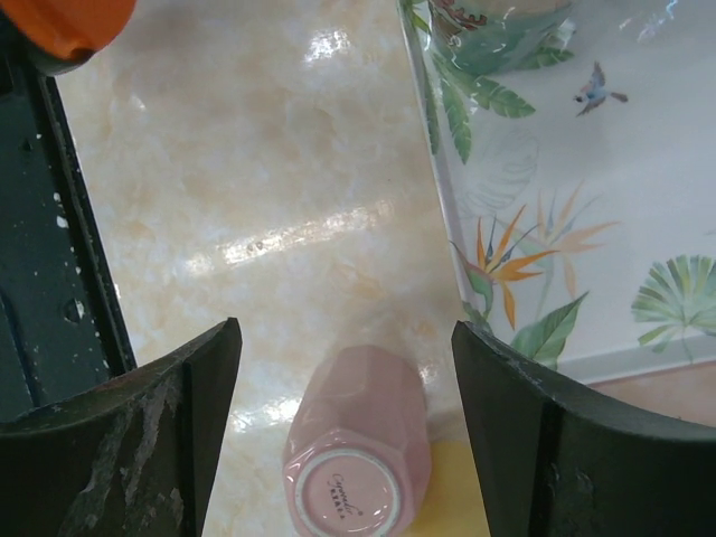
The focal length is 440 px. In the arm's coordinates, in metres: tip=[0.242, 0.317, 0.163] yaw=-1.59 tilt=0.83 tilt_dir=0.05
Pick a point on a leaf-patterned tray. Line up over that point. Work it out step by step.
Leaf-patterned tray: at (575, 157)
Going straight down, the gripper lands at: (364, 292)
Gap right in the image ≈ 0.133 m
Gap up in the image ≈ 0.089 m
Image right, in the arm's axes = (cos(yaw), sin(yaw)) = (cos(-1.59), sin(-1.59)) = (-0.019, -1.000)
Image up, in the arm's axes = (-sin(yaw), cos(yaw)) = (1.000, -0.019)
Move = gap right · image right + gap up · image up = 0.133 · (-0.019, -1.000) + 0.089 · (1.000, -0.019) = (0.086, -0.135) m
Target = tip + move = (0.242, 0.317) + (0.086, -0.135) = (0.328, 0.182) m
Length of the move = √(0.086² + (-0.135)²) = 0.160 m
Lined up before the move (within 0.02 m)? 0.160 ≥ 0.02, so no
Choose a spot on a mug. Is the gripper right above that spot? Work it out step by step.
Mug: at (486, 36)
Going straight down, the gripper lands at: (364, 292)
Gap right in the image ≈ 0.062 m
Gap up in the image ≈ 0.134 m
Image right, in the arm's axes = (cos(yaw), sin(yaw)) = (cos(-1.59), sin(-1.59)) = (-0.019, -1.000)
Image up, in the arm's axes = (-sin(yaw), cos(yaw)) = (1.000, -0.019)
Move = gap right · image right + gap up · image up = 0.062 · (-0.019, -1.000) + 0.134 · (1.000, -0.019) = (0.133, -0.065) m
Target = tip + move = (0.242, 0.317) + (0.133, -0.065) = (0.375, 0.252) m
Length of the move = √(0.133² + (-0.065)²) = 0.148 m
Lined up (within 0.02 m)? 0.148 ≥ 0.02, so no
